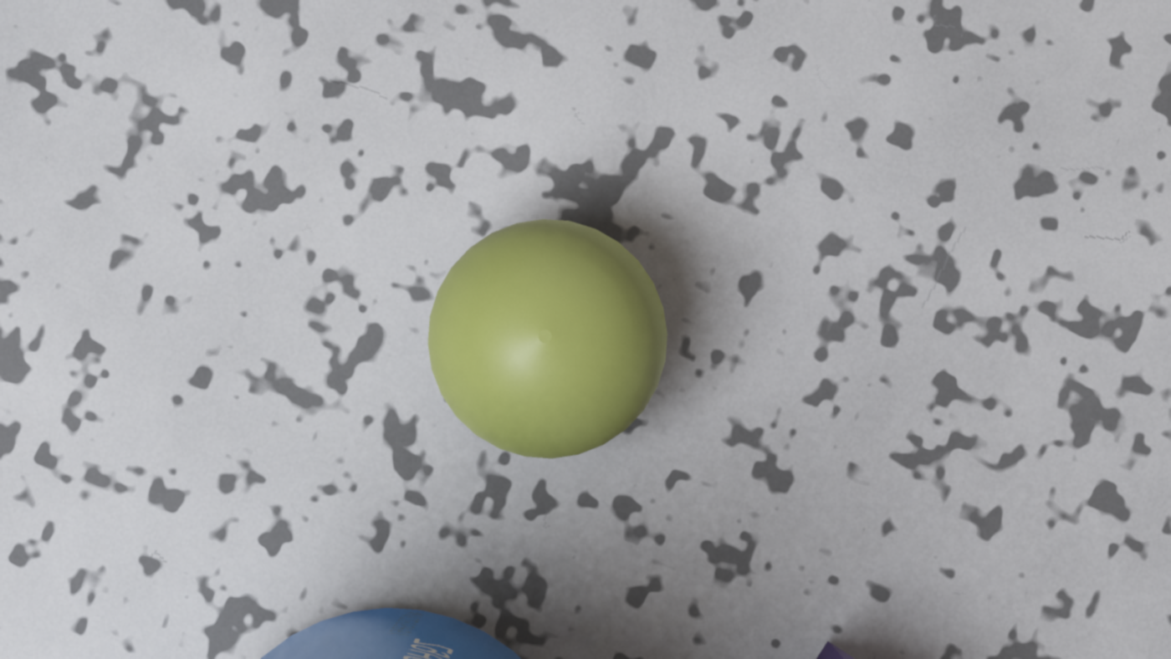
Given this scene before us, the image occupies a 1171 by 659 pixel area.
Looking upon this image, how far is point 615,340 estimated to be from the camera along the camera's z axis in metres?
0.298

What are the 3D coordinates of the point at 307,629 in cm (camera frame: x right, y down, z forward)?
(-5.0, 5.4, 32.4)

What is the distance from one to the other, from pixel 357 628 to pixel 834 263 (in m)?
0.111

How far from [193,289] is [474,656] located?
0.091 m

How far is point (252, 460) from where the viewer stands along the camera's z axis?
1.101ft

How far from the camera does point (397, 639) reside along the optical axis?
0.958 feet

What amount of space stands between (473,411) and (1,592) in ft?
0.334

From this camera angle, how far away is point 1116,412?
0.336 meters

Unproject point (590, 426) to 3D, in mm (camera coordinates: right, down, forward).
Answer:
(1, 16, 302)

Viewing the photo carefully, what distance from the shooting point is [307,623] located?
1.098 feet

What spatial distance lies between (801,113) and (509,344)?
0.080 metres

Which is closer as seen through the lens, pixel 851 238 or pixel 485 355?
pixel 485 355

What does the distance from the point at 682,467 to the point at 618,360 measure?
0.044m

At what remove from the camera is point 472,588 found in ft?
1.099

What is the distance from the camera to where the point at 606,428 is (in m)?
0.305

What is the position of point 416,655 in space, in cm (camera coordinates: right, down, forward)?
(-2.6, 5.1, 28.1)

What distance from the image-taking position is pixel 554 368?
295 millimetres

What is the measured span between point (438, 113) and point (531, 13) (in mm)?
26

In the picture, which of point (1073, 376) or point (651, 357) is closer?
point (651, 357)

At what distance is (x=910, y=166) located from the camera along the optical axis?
337 millimetres

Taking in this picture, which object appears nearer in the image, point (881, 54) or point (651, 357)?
point (651, 357)
